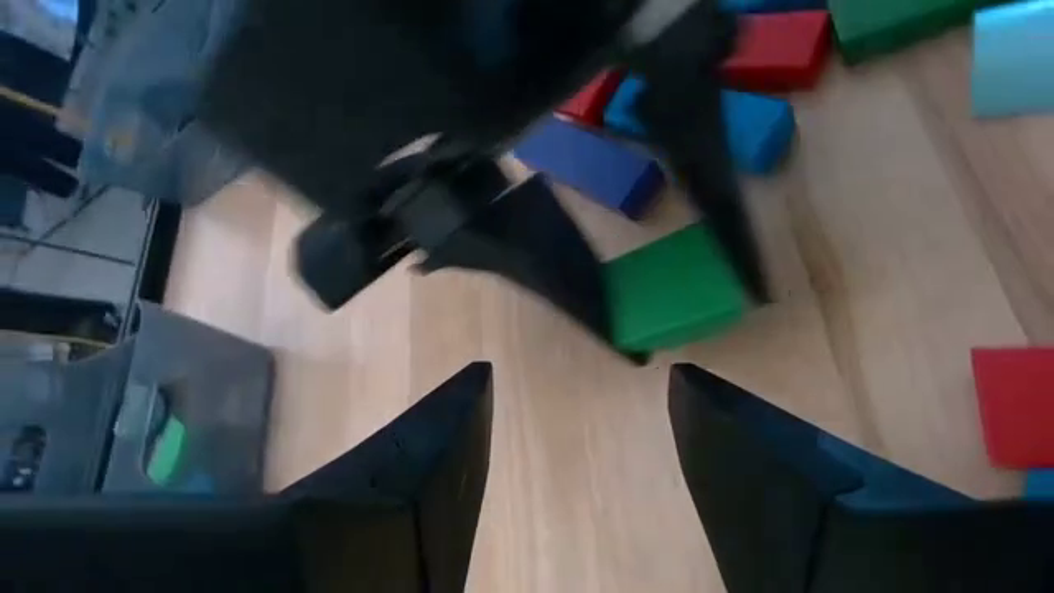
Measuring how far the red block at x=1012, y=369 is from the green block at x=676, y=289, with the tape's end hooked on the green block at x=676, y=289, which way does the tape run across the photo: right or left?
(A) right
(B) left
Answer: A
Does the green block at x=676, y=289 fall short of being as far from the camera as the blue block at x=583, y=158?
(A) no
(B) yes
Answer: B
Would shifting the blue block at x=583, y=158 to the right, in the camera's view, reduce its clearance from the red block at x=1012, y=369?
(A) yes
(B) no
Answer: A
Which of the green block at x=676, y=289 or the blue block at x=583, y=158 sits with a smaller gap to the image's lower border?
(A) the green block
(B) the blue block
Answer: A
